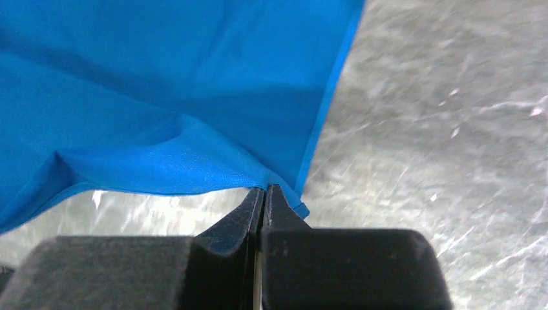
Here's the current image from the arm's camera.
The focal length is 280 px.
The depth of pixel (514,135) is 0.266 metres.
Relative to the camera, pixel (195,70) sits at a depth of 0.274 metres.
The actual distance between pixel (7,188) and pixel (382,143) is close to 0.362 metres.
